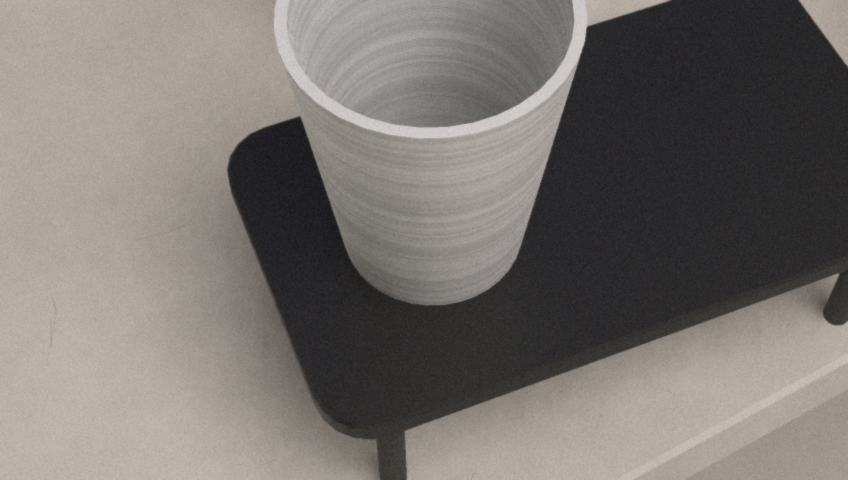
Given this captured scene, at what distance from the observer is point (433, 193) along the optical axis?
0.339 metres

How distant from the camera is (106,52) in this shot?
1.740 ft

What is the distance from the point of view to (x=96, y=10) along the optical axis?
0.542 metres

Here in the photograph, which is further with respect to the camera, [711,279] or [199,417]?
[199,417]

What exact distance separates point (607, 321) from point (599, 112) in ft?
0.243

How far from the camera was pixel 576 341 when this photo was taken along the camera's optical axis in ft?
1.282

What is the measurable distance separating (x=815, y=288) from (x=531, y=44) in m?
0.159

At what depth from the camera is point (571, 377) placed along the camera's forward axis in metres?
0.452

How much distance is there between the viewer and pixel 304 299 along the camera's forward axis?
1.310ft

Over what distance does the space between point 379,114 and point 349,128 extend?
0.081 meters

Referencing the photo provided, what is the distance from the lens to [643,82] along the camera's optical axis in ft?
1.448

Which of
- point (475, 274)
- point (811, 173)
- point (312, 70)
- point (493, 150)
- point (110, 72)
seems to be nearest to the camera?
point (493, 150)

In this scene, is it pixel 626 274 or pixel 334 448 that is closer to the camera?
pixel 626 274

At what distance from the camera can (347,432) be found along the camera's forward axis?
1.253ft

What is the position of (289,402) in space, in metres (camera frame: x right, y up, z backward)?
(-0.043, -0.052, -0.449)

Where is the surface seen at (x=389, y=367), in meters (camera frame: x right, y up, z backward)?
(-0.009, -0.035, -0.387)

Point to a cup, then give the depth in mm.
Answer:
(431, 181), 333 mm

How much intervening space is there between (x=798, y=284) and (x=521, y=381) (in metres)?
0.087
